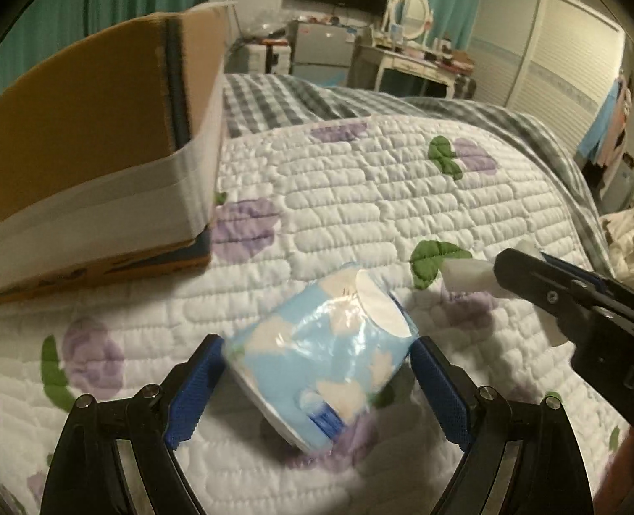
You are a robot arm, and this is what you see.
- Where along the depth axis is the light blue tissue pack @ (x=323, y=361), counting from the camera?
- Approximately 0.086 m
- Report the depth value at the toy @ (x=466, y=277).
- Approximately 0.108 m
- Looking at this photo, what's the depth of the spot at (x=535, y=288)?
- Approximately 0.079 m
- how far away is the toy @ (x=466, y=277) from the spot at (x=106, y=311)
- Approximately 0.179 m
- Say how far the light blue tissue pack @ (x=323, y=361) is from the spot at (x=455, y=91).
- Approximately 2.377 m
- What distance is the spot at (x=393, y=121) from the camera at?
- Approximately 0.190 m
- How far back from the lens is the spot at (x=106, y=311)?
- Approximately 0.097 m
- Hey, which is nearer the camera, the spot at (x=369, y=430) or the spot at (x=166, y=273)?
- The spot at (x=369, y=430)
